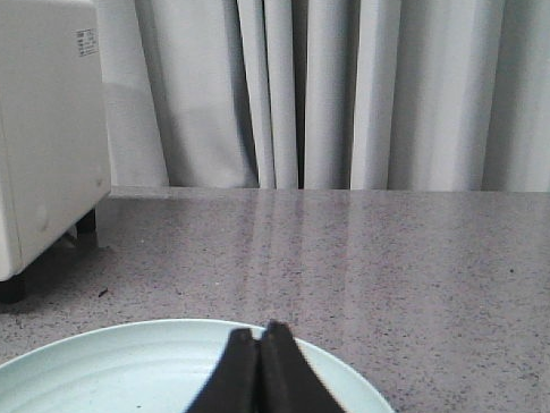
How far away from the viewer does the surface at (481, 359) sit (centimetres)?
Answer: 32.2 centimetres
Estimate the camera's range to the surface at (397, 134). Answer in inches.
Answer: 27.4 inches
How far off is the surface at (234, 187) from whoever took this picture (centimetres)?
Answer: 70.5 centimetres
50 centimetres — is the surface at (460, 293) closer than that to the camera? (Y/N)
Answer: Y
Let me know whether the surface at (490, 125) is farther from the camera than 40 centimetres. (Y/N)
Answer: Y
